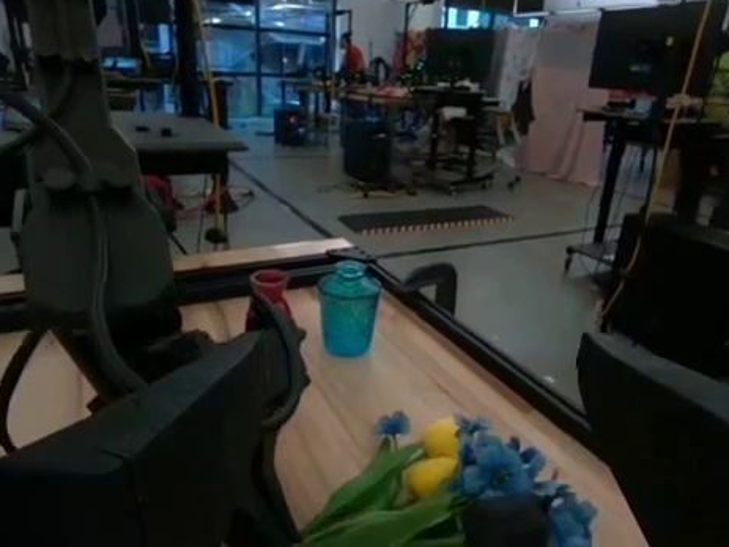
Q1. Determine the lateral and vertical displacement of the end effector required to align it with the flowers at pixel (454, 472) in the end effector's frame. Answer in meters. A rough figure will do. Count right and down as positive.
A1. 0.04, 0.20

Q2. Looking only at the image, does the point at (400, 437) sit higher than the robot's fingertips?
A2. no

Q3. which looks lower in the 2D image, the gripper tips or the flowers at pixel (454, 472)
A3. the flowers at pixel (454, 472)

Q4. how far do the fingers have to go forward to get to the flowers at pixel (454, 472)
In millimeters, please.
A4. 187

